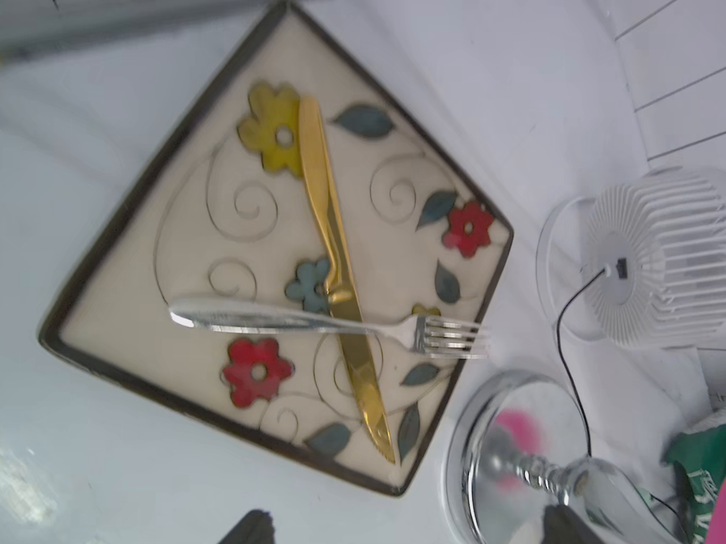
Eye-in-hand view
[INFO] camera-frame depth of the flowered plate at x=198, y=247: 19.4 centimetres
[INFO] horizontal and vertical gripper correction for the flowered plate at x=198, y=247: 10.1 centimetres to the left, 3.2 centimetres up
